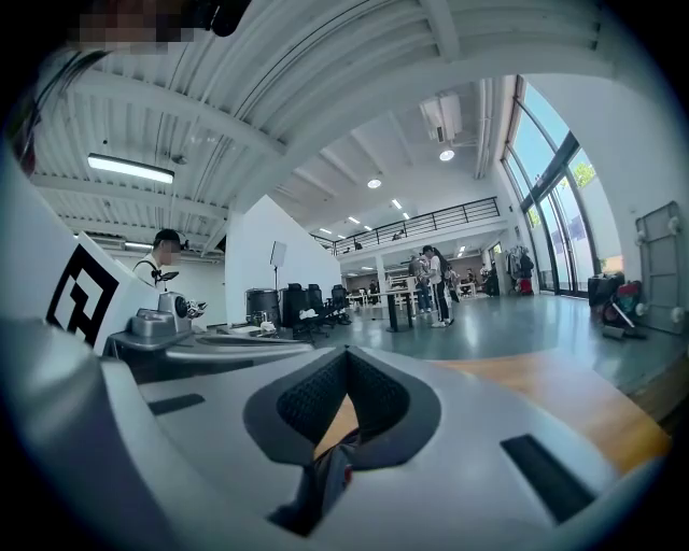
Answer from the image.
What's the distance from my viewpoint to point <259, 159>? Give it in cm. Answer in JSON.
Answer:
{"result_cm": 166.9}
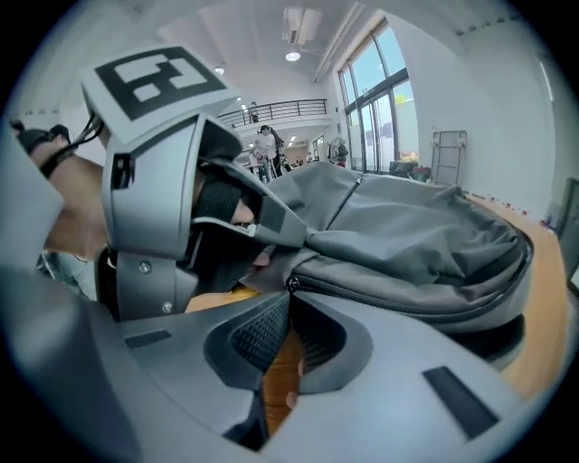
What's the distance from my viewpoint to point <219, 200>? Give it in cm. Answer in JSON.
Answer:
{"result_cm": 8.7}
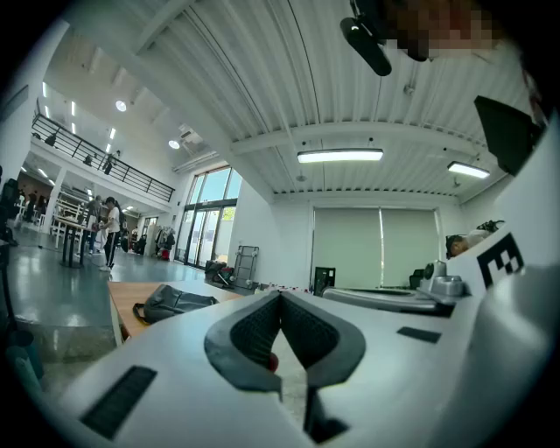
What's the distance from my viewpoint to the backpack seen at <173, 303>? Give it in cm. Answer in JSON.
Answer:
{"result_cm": 59.7}
